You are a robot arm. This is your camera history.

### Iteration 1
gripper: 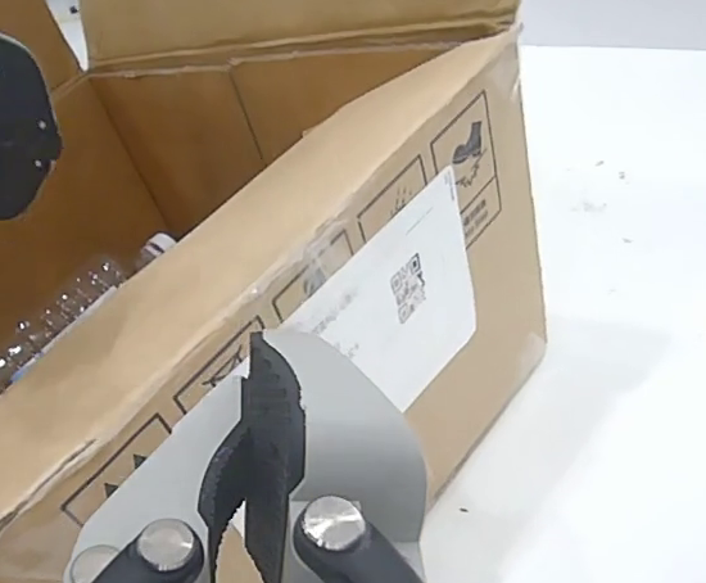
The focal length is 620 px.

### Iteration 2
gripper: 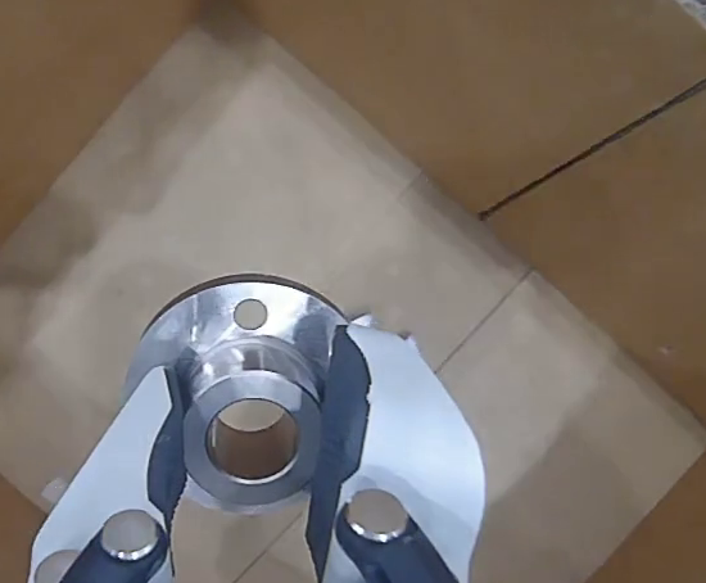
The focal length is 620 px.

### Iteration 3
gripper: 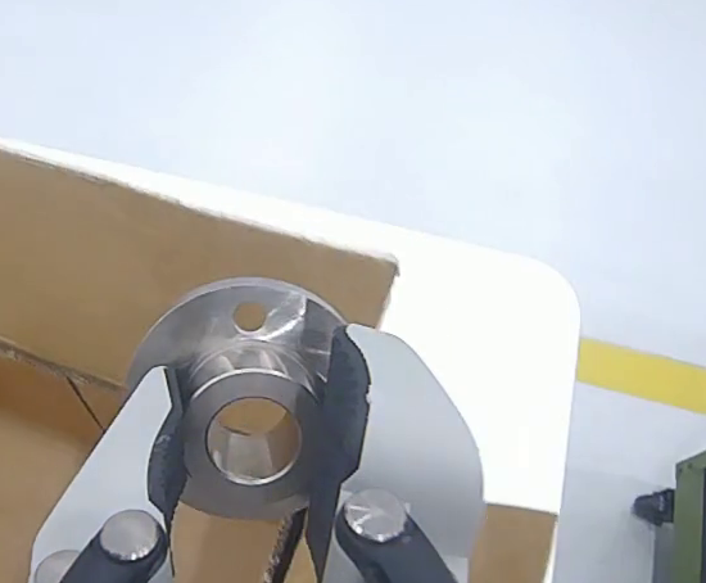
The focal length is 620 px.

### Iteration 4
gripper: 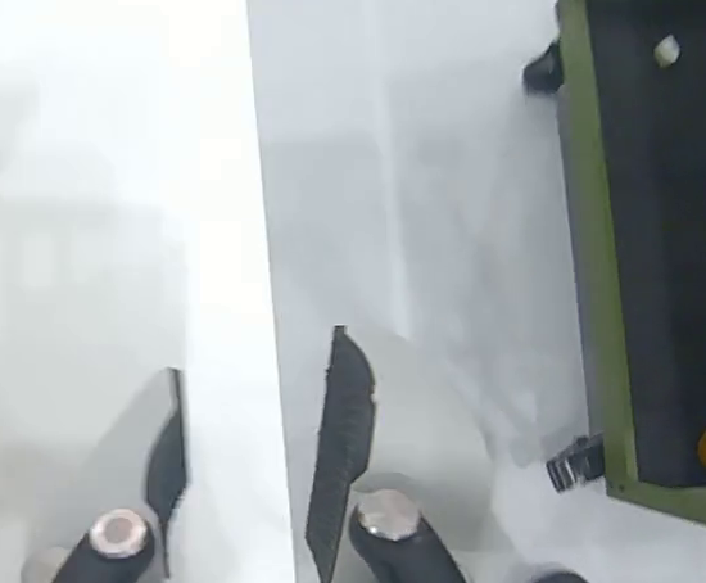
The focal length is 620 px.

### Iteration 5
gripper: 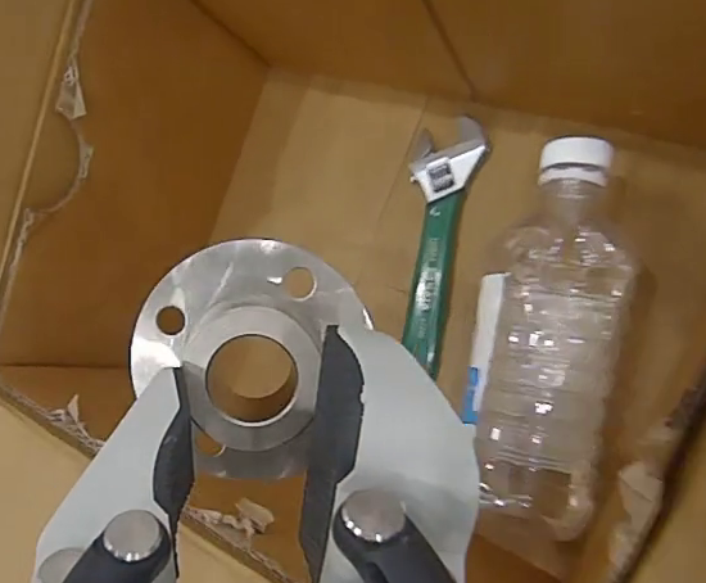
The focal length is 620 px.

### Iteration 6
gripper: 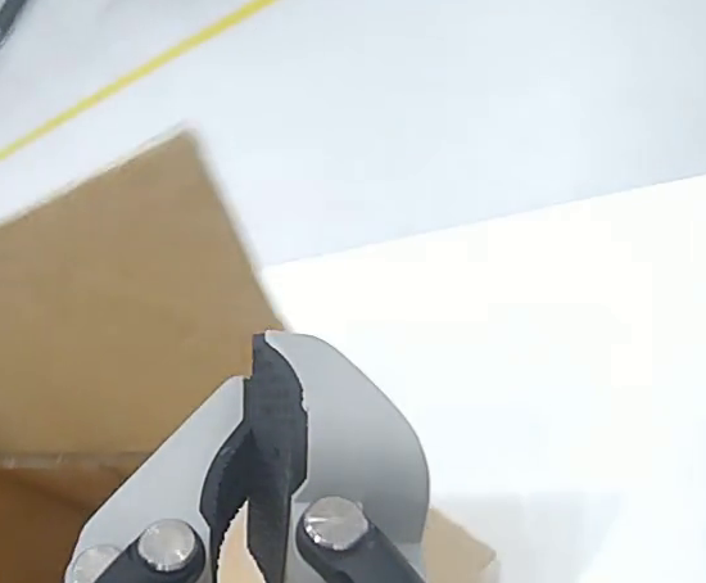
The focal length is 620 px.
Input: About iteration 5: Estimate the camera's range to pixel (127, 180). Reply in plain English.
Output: Looks like 36.0 centimeters.
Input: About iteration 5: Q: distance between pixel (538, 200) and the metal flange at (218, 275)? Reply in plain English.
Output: ~25.6 centimeters
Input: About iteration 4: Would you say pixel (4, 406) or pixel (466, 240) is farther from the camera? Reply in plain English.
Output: Farther: pixel (466, 240)
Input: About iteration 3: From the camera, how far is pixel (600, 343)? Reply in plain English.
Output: 128.5 centimeters, roughly.
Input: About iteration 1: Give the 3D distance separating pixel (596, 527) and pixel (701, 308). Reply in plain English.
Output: Just about 13.1 centimeters.
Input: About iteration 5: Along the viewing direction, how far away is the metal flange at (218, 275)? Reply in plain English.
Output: Depth: 13.3 centimeters.
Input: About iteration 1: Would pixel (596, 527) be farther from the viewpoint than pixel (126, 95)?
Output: No.
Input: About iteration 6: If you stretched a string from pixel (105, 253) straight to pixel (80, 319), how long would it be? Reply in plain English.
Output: They're about 4.2 centimeters apart.
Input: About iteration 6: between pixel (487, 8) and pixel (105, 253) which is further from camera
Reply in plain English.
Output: Probably pixel (487, 8).
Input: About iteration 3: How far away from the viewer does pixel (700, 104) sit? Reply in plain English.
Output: Maybe 169.4 centimeters.
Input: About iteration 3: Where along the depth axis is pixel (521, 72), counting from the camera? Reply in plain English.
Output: That's 166.7 centimeters.
